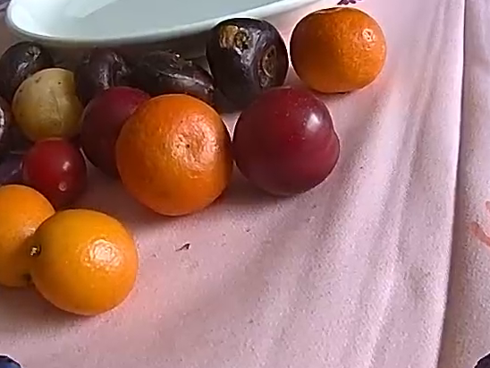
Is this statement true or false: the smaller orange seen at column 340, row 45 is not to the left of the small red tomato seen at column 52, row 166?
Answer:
True
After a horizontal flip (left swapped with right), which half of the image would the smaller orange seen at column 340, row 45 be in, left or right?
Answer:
Left
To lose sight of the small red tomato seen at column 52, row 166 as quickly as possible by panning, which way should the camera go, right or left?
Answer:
Right
